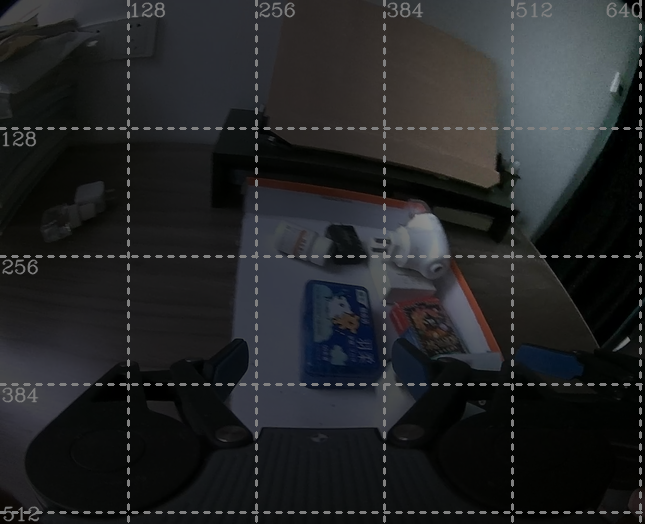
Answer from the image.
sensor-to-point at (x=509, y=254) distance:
465 millimeters
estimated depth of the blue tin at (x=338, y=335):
226 millimeters
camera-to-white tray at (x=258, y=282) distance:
286 millimeters
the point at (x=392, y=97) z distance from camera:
363 millimeters
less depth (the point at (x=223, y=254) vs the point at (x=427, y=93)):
The point at (x=223, y=254)
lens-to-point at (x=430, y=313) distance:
283 millimeters
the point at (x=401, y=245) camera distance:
282 millimeters
